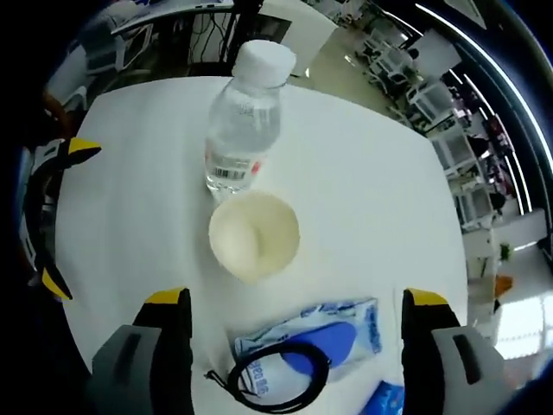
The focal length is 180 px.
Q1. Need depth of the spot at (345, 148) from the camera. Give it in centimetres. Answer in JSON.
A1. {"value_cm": 34.0}

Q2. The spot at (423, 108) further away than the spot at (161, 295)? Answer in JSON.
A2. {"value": true}

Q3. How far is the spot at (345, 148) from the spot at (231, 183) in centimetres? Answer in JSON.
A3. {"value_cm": 25.7}

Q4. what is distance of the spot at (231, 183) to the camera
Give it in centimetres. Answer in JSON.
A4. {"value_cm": 16.5}

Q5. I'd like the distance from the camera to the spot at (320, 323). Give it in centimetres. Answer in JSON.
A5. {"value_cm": 20.6}

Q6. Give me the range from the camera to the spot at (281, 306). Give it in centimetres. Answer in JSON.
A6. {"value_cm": 20.7}

